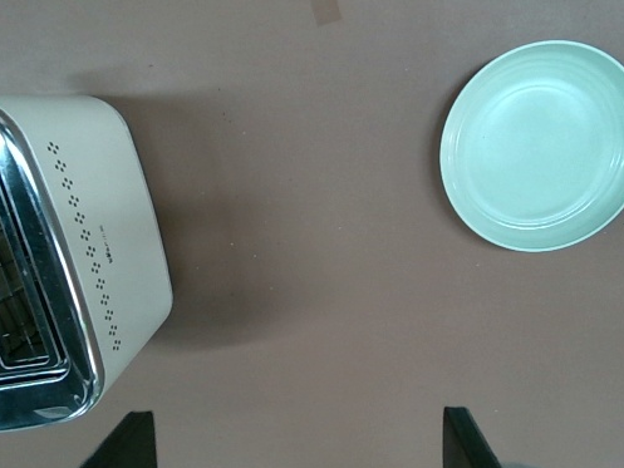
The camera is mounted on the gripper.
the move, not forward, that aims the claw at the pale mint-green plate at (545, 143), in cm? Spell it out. twenty-two centimetres to the right, thirteen centimetres up
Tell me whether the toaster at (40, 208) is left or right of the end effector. left
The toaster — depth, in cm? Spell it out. thirty-two centimetres
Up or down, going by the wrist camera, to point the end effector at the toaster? up
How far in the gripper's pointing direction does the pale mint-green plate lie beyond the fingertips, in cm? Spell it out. thirty-two centimetres
